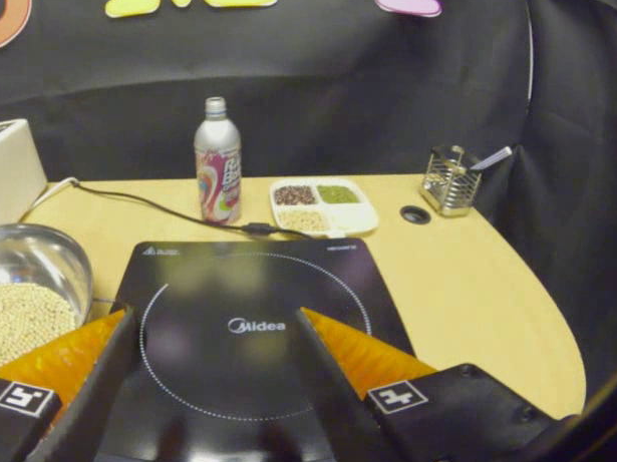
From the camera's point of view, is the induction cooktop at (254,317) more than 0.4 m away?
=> no
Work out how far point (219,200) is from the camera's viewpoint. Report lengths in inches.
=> It's 17.8 in away.
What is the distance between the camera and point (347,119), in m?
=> It's roughly 0.696 m from the lens.
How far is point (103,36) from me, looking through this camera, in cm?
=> The camera is 44.0 cm from point (103,36).
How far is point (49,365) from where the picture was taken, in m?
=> 0.078 m or so.
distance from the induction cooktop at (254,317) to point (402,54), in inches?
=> About 26.9 in apart.
